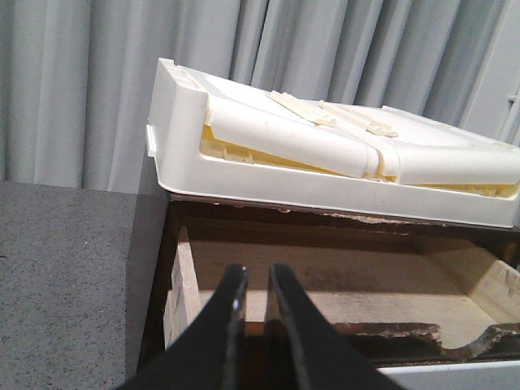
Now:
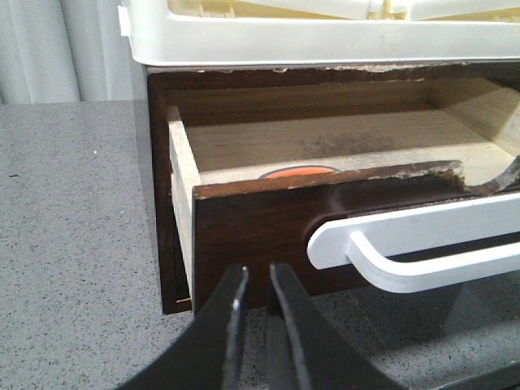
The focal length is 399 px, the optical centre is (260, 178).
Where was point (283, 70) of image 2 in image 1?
[287, 211]
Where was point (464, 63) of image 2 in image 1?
[444, 225]
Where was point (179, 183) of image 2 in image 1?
[179, 306]
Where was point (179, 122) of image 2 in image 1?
[187, 243]
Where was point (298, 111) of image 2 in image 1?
[291, 237]
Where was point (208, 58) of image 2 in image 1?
[223, 193]
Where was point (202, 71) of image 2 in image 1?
[217, 203]
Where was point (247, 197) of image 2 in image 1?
[247, 339]
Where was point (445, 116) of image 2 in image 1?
[425, 262]
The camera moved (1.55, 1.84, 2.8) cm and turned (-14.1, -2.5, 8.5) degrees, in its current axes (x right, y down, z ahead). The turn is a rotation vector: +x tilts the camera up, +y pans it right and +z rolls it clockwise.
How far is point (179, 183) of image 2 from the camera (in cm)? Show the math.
Match in image 1: (179, 306)
Lens distortion: small
With the camera's turn undone = (179, 306) rotated by (14.1, 2.5, -8.5) degrees = (212, 212)
Disparity in x = 212 - 179 = 33 px
Pixels from centre = 212 - 260 = -48 px
Depth = (focal length × move right - pixels from centre × move ahead) / disparity = (399 × 1.55 - (-48) × 2.8) / 33 = (618.45 - (-134.4)) / 33 = 752.85 / 33 = 22.8 cm
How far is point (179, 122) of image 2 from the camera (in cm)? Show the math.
Match in image 1: (187, 243)
Lens distortion: small
With the camera's turn undone = (187, 243) rotated by (14.1, 2.5, -8.5) degrees = (209, 153)
Disparity in y = 153 - 122 = 31 px
Pixels from centre = 153 - 178 = -25 px
Depth = (focal length × move down - pixels from centre × move ahead) / disparity = (399 × 1.84 - (-25) × 2.8) / 31 = (734.16 - (-70)) / 31 = 804.16 / 31 = 25.9 cm
